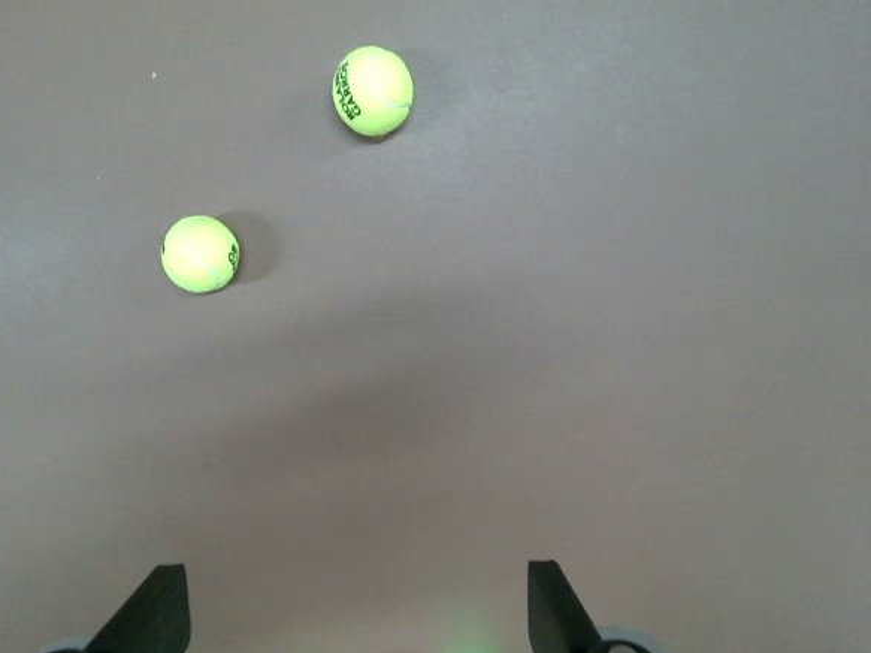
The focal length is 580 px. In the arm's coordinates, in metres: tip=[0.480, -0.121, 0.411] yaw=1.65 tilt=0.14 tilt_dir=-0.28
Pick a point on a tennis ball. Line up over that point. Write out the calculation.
Tennis ball: at (371, 81)
Going straight down, the gripper lands at: (402, 316)
Offset right in the picture: about -0.021 m
Offset up in the picture: about 0.201 m
Picture right, in the arm's axes = (cos(yaw), sin(yaw)) = (cos(1.65), sin(1.65)) = (-0.079, 0.997)
Picture up, in the arm's axes = (-sin(yaw), cos(yaw)) = (-0.997, -0.079)
Move = offset right * picture right + offset up * picture up = -0.021 * (-0.079, 0.997) + 0.201 * (-0.997, -0.079) = (-0.199, -0.037) m
New position = tip + move = (0.480, -0.121) + (-0.199, -0.037) = (0.281, -0.158) m
Distance to move = sqrt((-0.199)^2 + (-0.037)^2) = 0.202 m
Lined up already (within 0.02 m)? 0.202 >= 0.02, so no
